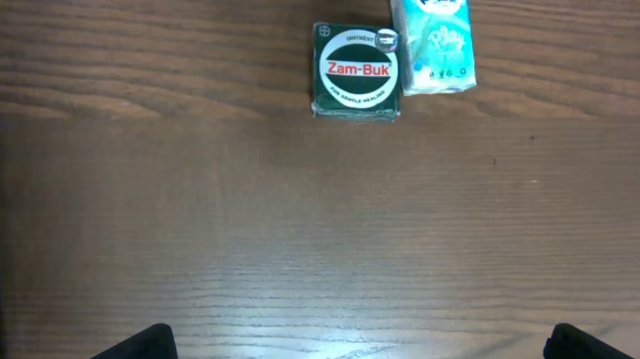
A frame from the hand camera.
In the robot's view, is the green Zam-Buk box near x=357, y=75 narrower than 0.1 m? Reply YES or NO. YES
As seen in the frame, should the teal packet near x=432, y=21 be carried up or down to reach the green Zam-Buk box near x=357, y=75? Down
